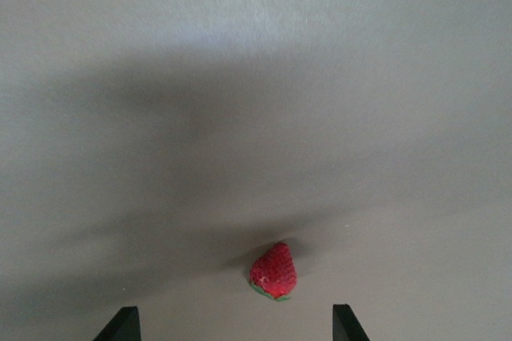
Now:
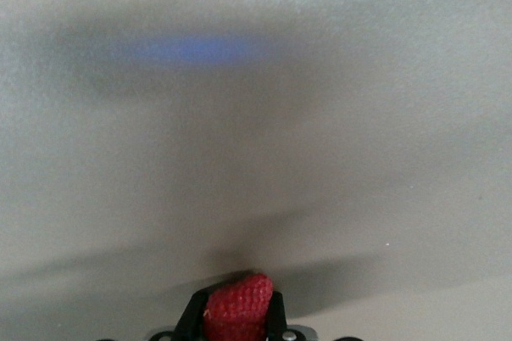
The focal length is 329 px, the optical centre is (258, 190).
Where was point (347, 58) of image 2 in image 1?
[320, 112]
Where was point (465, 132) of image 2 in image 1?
[387, 152]
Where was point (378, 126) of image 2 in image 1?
[338, 149]
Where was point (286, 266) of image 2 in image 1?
[284, 238]
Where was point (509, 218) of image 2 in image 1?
[418, 204]
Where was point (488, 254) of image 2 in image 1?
[409, 228]
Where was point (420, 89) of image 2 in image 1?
[360, 129]
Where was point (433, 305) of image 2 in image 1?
[379, 265]
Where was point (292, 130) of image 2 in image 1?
[290, 151]
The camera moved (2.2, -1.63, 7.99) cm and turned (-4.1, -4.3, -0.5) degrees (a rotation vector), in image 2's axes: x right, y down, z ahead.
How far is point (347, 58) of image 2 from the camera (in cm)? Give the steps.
Same point in image 1: (320, 112)
Lens distortion: small
With the camera's turn undone = (320, 112) rotated by (4.1, 4.3, 0.5) degrees = (348, 86)
Parallax in y = 86 − 58 = 28 px
Pixels from centre = 86 − 190 = -104 px
Depth = (focal length × move down − pixels from centre × move ahead) / parallax = (329 × (-1.63) − (-104) × 7.99) / 28 = (-536.27 − (-830.96)) / 28 = 294.69 / 28 = 10.5 cm
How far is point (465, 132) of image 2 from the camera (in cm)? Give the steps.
Same point in image 1: (387, 152)
Lens distortion: small
With the camera's turn undone = (387, 152) rotated by (4.1, 4.3, 0.5) degrees = (418, 127)
Parallax in x = 418 − 465 = -47 px
Pixels from centre = 418 − 258 = 160 px
Depth = (focal length × move right − pixels from centre × move ahead) / parallax = (329 × 2.2 − 160 × 7.99) / (-47) = (723.8 − 1278.4) / (-47) = -554.6 / (-47) = 11.8 cm
